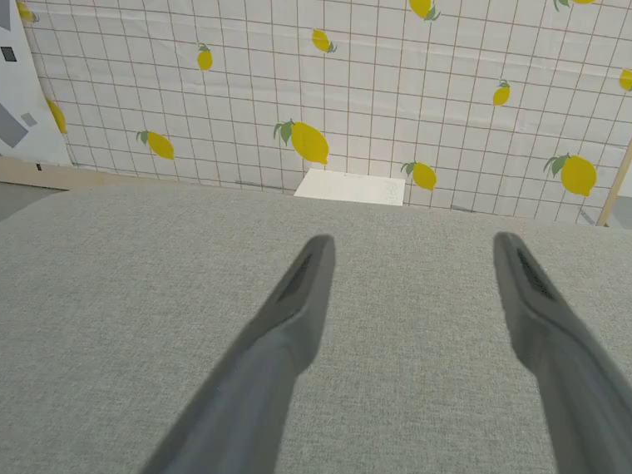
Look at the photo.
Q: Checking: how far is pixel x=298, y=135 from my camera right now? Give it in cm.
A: Its depth is about 90.2 cm.
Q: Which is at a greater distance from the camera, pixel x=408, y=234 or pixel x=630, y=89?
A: It would be pixel x=630, y=89.
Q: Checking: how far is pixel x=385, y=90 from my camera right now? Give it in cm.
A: Estimated at 79.5 cm.
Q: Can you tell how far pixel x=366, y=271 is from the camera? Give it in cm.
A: Somewhere near 30.1 cm.
